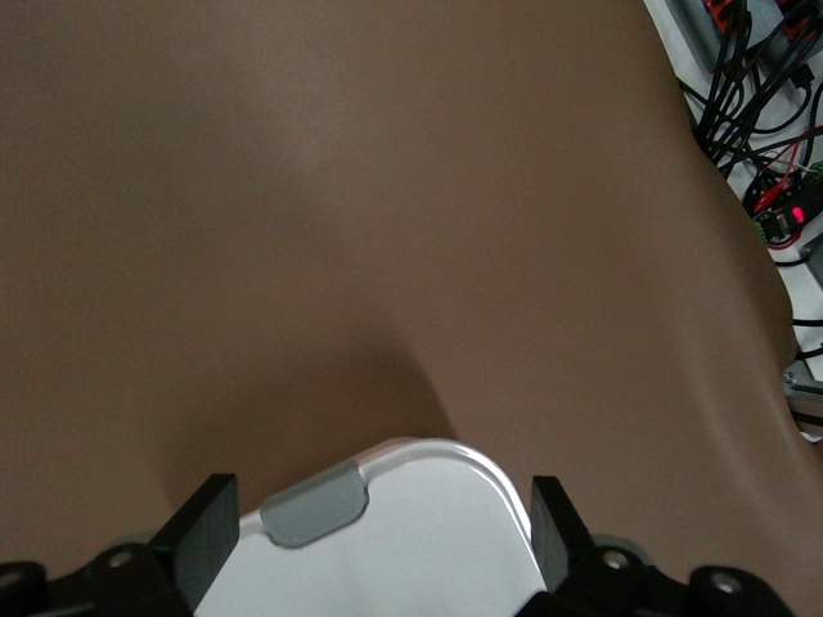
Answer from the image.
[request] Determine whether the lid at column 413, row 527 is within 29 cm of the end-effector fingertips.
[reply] yes
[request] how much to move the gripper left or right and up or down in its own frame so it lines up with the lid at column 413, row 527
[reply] 0.9 cm right, then 8.4 cm down
